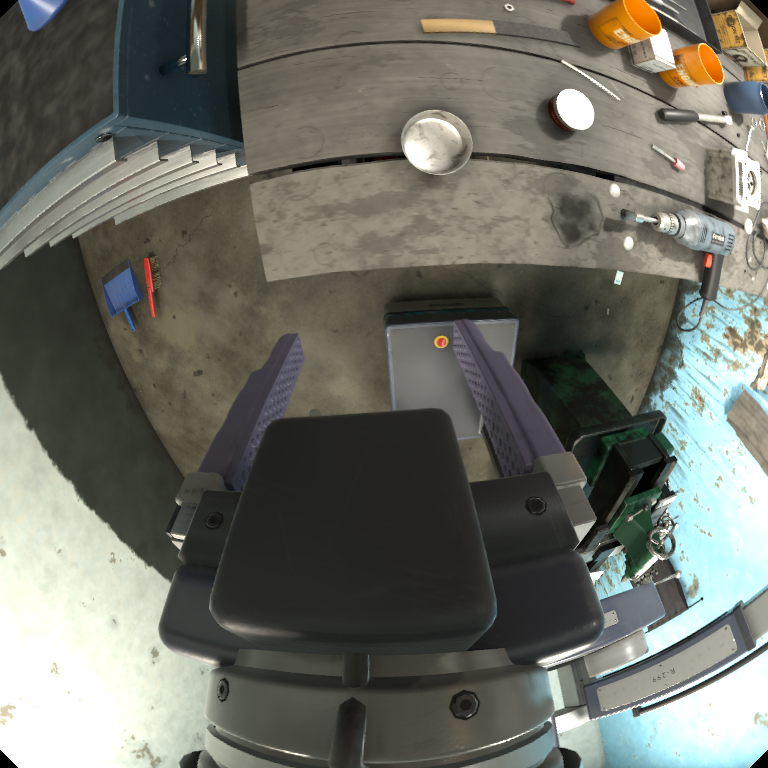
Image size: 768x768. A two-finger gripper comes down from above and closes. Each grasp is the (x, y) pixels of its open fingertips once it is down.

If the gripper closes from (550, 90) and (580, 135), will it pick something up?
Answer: Yes

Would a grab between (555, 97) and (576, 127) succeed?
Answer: No

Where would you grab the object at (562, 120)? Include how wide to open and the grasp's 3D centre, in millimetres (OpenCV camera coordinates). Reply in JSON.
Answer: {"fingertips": [[553, 86], [579, 137]], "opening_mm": 84, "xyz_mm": [256, -380, 278]}

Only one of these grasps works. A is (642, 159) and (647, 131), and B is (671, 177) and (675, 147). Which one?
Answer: B

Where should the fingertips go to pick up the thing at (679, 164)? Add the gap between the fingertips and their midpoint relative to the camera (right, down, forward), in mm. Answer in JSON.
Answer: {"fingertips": [[667, 175], [670, 143]], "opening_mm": 63, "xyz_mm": [485, -382, 287]}

